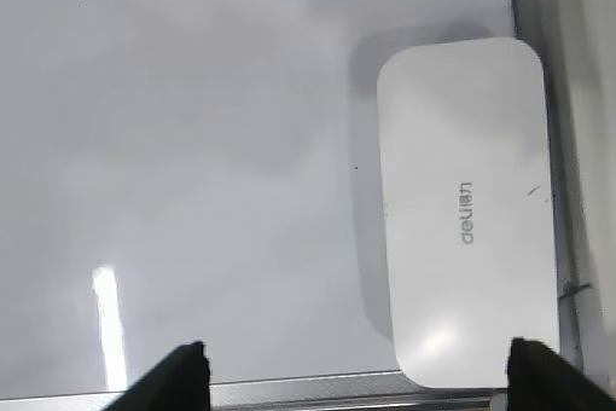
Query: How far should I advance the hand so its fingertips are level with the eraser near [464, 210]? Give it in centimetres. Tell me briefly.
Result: It's 11.5 centimetres.
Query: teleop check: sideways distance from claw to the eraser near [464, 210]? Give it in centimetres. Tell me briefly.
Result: Close to 4.5 centimetres to the right.
